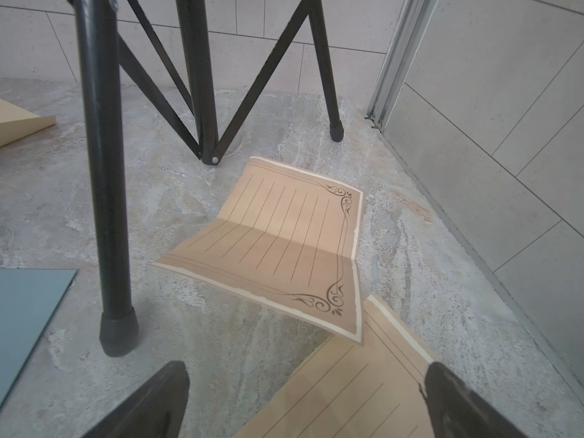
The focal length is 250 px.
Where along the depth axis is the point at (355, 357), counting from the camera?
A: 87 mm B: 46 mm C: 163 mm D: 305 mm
C
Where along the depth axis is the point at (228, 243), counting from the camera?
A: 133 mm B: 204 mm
B
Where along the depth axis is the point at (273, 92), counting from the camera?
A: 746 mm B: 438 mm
B
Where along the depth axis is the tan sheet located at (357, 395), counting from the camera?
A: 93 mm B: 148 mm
B
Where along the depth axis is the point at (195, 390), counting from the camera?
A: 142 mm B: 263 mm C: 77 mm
A
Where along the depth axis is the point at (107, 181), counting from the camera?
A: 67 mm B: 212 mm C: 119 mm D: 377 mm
C
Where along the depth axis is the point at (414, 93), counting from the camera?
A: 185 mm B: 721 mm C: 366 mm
C
